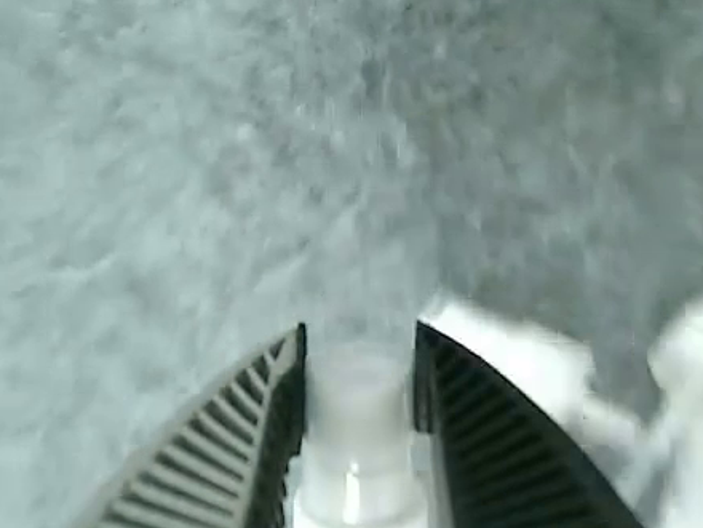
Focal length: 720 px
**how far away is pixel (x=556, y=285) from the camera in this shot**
6.9 inches

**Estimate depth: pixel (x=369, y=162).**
6.8 inches

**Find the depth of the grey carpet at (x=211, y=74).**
6.8 inches

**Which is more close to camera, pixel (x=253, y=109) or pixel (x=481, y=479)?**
pixel (x=481, y=479)

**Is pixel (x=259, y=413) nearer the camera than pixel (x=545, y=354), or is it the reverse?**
pixel (x=259, y=413)

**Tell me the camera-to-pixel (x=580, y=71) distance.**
6.4 inches

